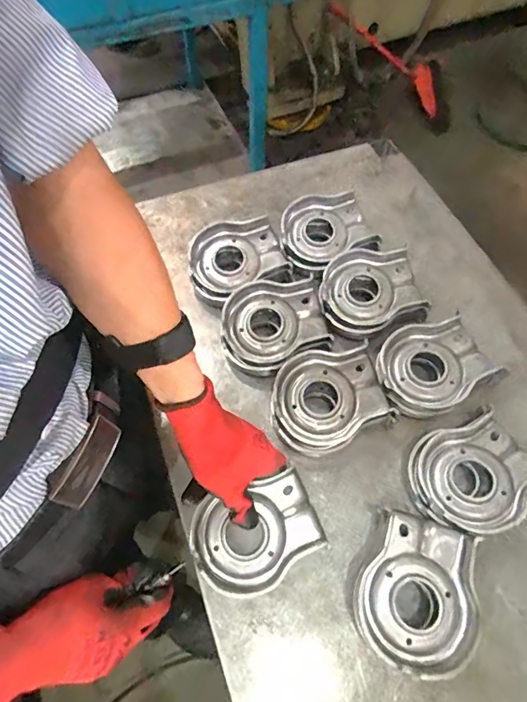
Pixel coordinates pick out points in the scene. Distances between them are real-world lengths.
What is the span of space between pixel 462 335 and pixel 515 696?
351 mm

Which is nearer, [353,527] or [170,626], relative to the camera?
[353,527]

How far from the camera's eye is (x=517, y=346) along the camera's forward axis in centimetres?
55.4

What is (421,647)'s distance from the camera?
375 mm

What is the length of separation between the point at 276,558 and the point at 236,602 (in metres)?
0.055

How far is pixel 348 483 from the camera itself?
464 millimetres

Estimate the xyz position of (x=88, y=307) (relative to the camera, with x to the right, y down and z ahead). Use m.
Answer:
(-0.126, -0.031, 0.311)

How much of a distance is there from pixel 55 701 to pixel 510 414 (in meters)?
1.047

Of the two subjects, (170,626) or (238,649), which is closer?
(238,649)

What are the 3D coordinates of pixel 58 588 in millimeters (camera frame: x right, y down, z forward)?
(-171, 199, 361)

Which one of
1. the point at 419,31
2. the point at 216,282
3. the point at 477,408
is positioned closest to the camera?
the point at 477,408

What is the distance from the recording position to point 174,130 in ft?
5.625

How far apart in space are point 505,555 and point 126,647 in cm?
36.5

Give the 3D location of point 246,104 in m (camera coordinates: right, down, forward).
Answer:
(-0.082, -1.174, 2.062)

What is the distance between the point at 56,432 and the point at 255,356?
25.0 cm

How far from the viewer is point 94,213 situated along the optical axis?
269mm

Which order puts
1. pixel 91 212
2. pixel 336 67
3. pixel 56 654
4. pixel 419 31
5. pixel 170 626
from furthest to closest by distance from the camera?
pixel 419 31, pixel 336 67, pixel 170 626, pixel 56 654, pixel 91 212

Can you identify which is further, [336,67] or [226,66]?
[226,66]

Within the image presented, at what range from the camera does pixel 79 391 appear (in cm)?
33.4

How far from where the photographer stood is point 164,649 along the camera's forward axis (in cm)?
103.2

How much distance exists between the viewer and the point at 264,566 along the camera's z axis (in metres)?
0.420

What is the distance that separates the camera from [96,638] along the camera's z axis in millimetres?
341

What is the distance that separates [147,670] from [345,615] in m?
0.850
